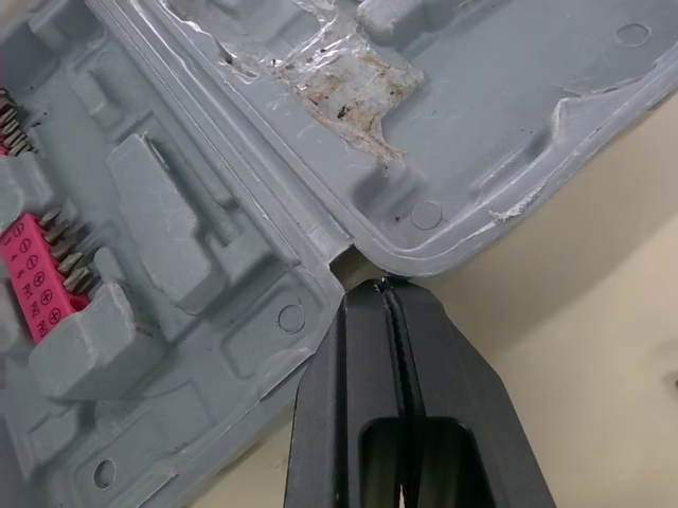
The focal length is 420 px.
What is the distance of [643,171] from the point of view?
102 mm

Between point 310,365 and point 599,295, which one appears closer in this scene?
point 310,365

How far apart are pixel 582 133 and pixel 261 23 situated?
0.119 meters

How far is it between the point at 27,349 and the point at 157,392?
5.1 centimetres

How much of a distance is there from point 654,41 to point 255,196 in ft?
0.361

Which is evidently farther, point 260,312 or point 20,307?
point 20,307

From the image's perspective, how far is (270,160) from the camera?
113 mm

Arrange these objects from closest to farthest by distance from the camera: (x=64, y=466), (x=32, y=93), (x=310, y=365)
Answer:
1. (x=310, y=365)
2. (x=64, y=466)
3. (x=32, y=93)

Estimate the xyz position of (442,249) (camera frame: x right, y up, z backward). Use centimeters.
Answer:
(2.2, 0.1, -8.9)

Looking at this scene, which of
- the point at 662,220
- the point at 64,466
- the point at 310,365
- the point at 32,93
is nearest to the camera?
the point at 310,365

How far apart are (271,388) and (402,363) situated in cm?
4.0

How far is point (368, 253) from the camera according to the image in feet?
0.307

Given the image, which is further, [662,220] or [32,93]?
[32,93]

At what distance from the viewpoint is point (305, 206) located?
0.105 metres

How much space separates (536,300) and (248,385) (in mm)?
77

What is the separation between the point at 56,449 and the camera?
4.80 inches

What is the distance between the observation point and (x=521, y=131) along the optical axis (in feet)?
0.356

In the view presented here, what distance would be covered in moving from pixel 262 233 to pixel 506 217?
2.31 inches

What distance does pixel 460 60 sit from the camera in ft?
0.397

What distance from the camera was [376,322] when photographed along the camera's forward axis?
0.256 ft

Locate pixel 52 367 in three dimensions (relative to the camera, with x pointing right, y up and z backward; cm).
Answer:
(-8.4, -3.3, -12.1)

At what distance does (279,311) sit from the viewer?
0.112m

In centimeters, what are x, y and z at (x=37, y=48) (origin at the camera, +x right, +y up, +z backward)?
(-13.1, 9.0, -18.0)
